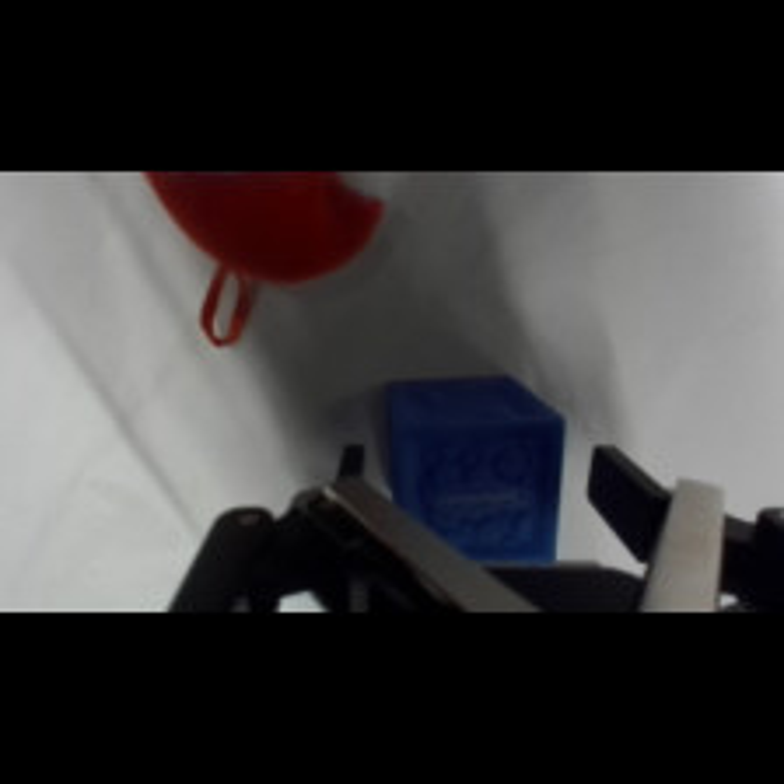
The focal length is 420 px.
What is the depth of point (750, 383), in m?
0.181
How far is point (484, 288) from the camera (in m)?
0.165
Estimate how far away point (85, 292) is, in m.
0.159
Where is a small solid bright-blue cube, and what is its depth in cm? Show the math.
Position in the image: (474, 460)
Edges: (393, 470), (561, 470)
Span in the image = 561 - 393 = 168 px
Real span: about 5.5 cm
Distance = focal length * real span / span in the image = 420 * 5.5 / 168 = 13.8 cm
